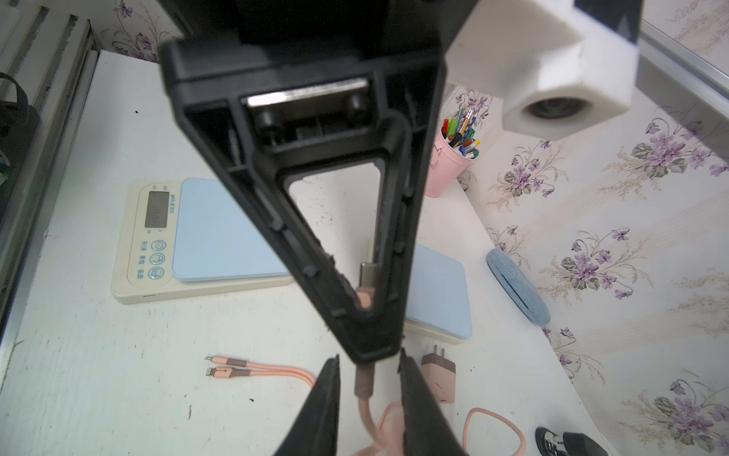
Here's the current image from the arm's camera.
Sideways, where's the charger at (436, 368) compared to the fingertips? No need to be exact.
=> Right: 9 cm
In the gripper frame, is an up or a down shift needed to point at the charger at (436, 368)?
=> Down
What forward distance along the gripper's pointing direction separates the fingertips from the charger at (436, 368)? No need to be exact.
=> 16 cm
